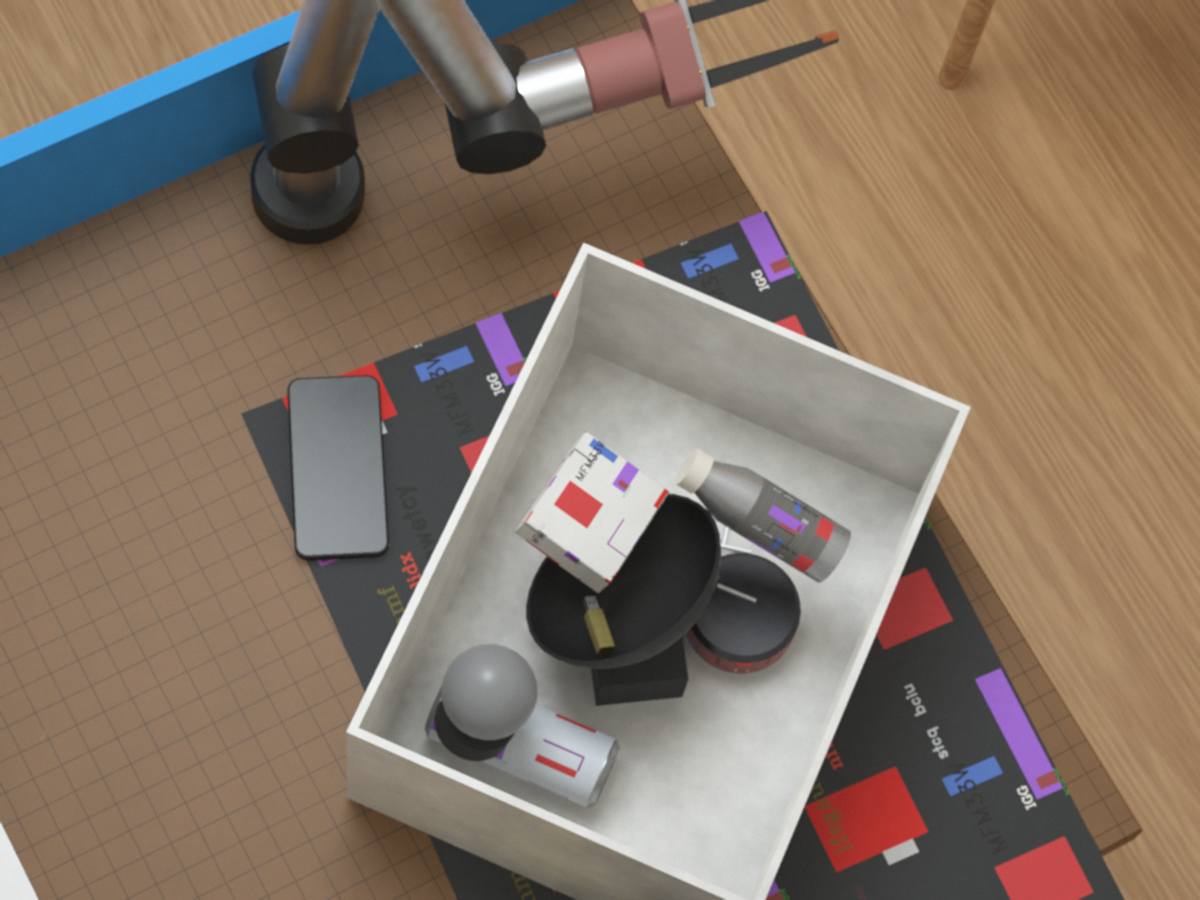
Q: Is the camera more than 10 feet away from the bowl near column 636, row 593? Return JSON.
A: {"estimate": false}
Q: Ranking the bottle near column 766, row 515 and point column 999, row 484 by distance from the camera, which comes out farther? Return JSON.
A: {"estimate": "point column 999, row 484"}
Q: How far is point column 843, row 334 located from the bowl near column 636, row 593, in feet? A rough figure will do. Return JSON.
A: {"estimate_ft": 3}
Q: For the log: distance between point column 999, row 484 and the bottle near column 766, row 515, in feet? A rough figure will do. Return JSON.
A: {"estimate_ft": 3}
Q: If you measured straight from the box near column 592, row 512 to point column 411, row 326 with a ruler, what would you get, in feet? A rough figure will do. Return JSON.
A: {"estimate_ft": 1}
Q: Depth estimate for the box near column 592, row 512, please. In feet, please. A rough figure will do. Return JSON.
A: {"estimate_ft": 7}
